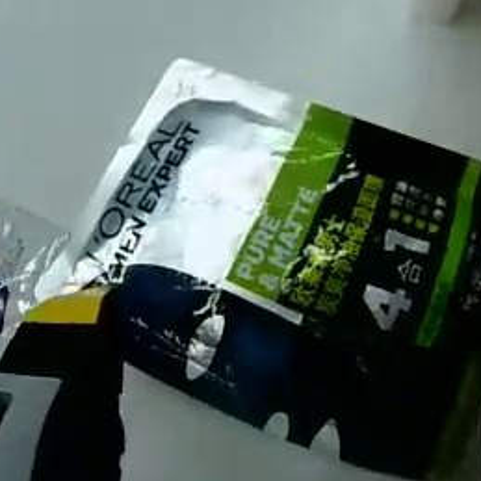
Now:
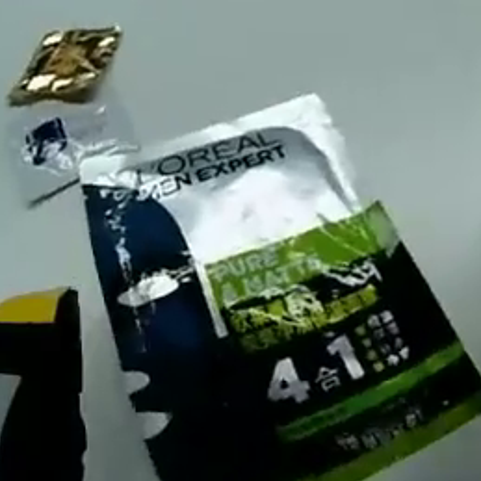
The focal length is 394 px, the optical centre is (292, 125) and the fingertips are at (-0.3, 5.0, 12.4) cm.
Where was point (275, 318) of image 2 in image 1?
[325, 265]
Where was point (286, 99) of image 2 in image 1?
[157, 83]
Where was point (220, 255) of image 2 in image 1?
[229, 258]
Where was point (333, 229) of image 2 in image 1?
[295, 155]
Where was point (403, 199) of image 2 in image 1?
[323, 85]
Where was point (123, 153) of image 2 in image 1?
[61, 250]
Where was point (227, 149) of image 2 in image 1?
[145, 166]
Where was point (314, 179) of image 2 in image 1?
[242, 128]
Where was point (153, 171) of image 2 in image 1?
[101, 243]
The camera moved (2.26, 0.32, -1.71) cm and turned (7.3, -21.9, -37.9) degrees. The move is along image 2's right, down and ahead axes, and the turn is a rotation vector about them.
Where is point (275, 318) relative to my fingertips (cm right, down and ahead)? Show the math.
Same point in image 1: (325, 265)
Lens distortion: noticeable, but triangulation still works here
With the camera's turn undone = (325, 265) rotated by (-7.3, 21.9, 37.9) degrees = (356, 373)
Parallax in x = 356 - 275 = 81 px
Pixels from centre = 356 - 292 = 64 px
Depth = (focal length · move right - pixels from centre · move ahead) / parallax = (394 · 2.26 - 64 · (-1.71)) / 81 = (890.44 - (-109.44)) / 81 = 999.88 / 81 = 12.3 cm
Right of the camera ≈ -0.6 cm
Down from the camera ≈ 6.6 cm
From the fingertips = (right, down, depth) - fingertips = (-0.6, 6.6, 12.3) - (-0.3, 5.0, 12.4) = (-0.3, 1.6, -0.1) cm
Is that point where the fingertips would close? maybe
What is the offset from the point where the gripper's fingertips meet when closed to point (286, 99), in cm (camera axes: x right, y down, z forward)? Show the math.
Same point in image 1: (157, 83)
Lens distortion: small
With the camera's turn undone = (157, 83) rotated by (-7.3, 21.9, 37.9) degrees = (338, 108)
Parallax in x = 338 - 286 = 52 px
Pixels from centre = 338 - 292 = 46 px
Depth = (focal length · move right - pixels from centre · move ahead) / parallax = (394 · 2.26 - 46 · (-1.71)) / 52 = (890.44 - (-78.66)) / 52 = 969.1 / 52 = 18.6 cm
Right of the camera = (x - centre x) · depth / focal length = (286 - 292) · 18.6 / 394 = -0.3 cm
Down from the camera = (y - centre y) · depth / focal length = (99 - 125) · 18.6 / 394 = -1.2 cm
From the fingertips = (right, down, depth) - fingertips = (-0.3, -1.2, 18.6) - (-0.3, 5.0, 12.4) = (0.0, -6.2, 6.2) cm
Is that point where the fingertips would close? no
